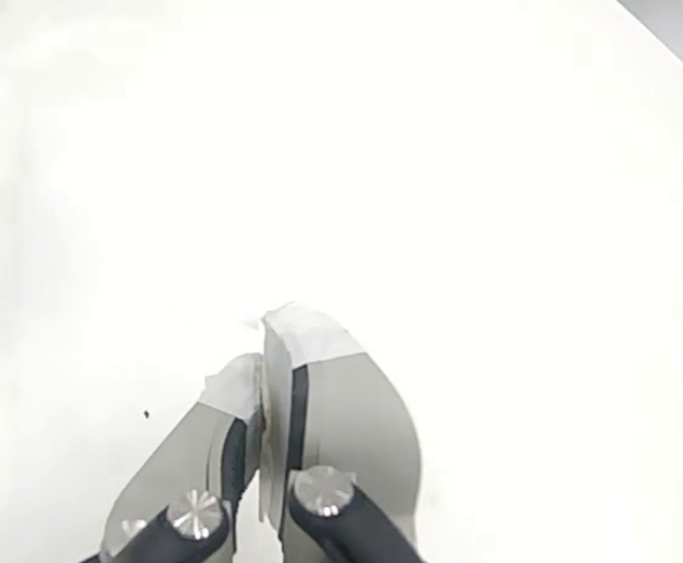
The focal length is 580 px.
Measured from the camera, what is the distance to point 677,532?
21.0 centimetres

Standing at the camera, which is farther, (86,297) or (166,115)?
(166,115)

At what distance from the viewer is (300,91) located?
0.267 meters

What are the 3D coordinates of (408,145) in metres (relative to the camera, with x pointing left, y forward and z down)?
(-0.029, 0.270, -0.059)

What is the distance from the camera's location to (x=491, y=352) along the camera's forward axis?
223 mm

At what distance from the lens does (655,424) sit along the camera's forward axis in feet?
0.765

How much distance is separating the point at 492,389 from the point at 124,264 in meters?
0.136

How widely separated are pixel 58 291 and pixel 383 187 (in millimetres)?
137

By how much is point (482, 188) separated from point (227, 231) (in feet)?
0.391

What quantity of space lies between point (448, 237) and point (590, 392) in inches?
3.11

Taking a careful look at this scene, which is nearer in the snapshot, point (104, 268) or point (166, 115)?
point (104, 268)

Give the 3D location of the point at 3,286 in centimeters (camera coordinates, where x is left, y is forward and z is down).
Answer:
(10.7, 17.1, 0.0)

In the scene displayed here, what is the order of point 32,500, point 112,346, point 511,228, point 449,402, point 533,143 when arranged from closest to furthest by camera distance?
point 32,500 → point 112,346 → point 449,402 → point 511,228 → point 533,143

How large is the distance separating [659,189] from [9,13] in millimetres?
314

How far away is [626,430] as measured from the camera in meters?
0.227

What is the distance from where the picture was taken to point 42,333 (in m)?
0.167

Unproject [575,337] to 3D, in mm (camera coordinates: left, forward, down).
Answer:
(-91, 243, 22)

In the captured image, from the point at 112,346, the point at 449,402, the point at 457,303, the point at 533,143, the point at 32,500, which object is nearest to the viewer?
the point at 32,500

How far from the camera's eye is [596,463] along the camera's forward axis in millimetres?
214

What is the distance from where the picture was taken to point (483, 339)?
0.740 feet

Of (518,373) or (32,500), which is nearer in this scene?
(32,500)

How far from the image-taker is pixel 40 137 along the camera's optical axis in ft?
0.677

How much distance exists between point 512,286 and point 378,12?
0.542ft
